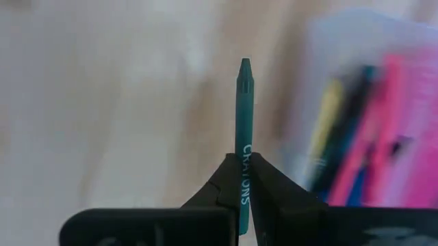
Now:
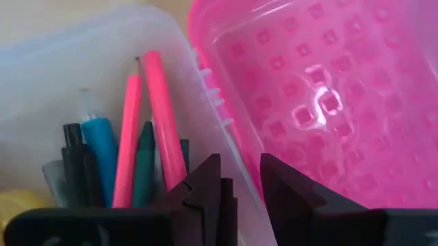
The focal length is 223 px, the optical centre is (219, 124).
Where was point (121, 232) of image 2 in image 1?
on the gripper
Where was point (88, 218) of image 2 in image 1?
on the gripper
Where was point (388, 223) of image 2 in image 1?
on the gripper
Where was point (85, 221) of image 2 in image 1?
on the gripper
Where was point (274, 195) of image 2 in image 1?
on the gripper
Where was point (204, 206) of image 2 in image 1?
on the gripper
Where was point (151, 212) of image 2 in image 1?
on the gripper
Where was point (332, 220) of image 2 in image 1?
on the gripper
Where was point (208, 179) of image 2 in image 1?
on the gripper
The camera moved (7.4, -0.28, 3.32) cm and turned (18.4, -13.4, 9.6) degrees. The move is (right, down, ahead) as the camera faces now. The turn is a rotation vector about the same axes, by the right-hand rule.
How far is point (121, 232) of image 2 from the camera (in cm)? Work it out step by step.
In image 1: it moves with the camera, so can't triangulate
Estimated depth: about 3.6 cm
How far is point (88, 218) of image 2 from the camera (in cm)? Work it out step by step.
In image 1: it moves with the camera, so can't triangulate
Estimated depth: about 3.5 cm
